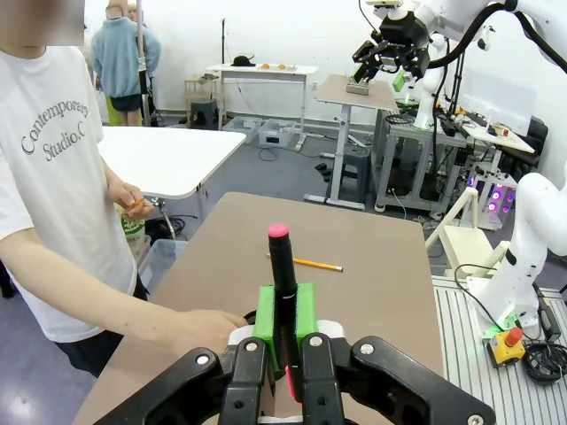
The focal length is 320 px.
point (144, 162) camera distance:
1158 mm
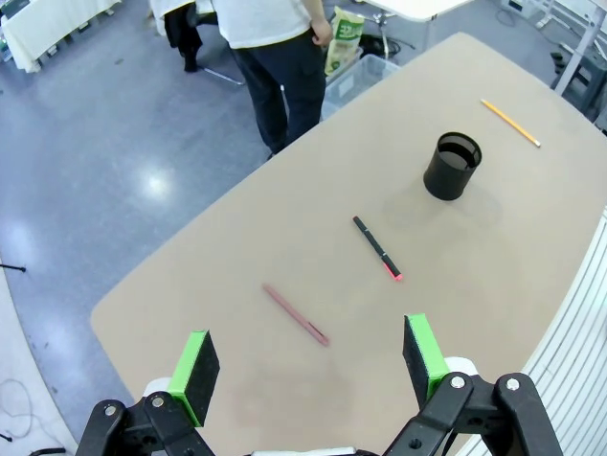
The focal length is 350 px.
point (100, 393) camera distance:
1327 mm
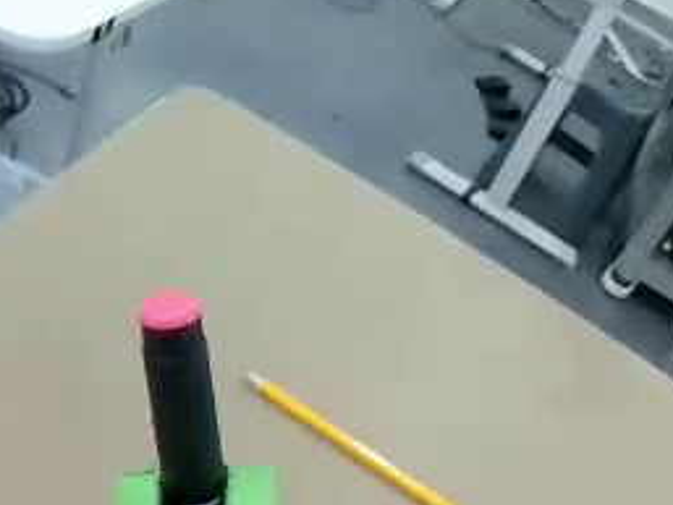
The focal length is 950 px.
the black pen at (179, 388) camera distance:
134 mm
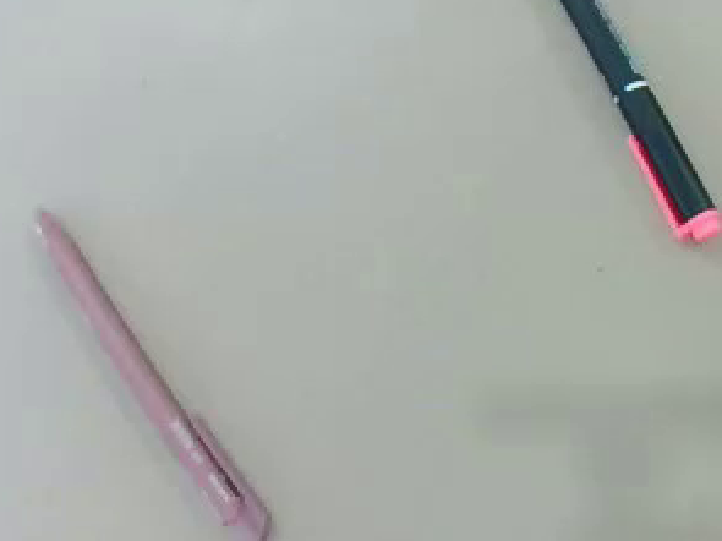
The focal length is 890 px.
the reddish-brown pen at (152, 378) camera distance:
283 mm
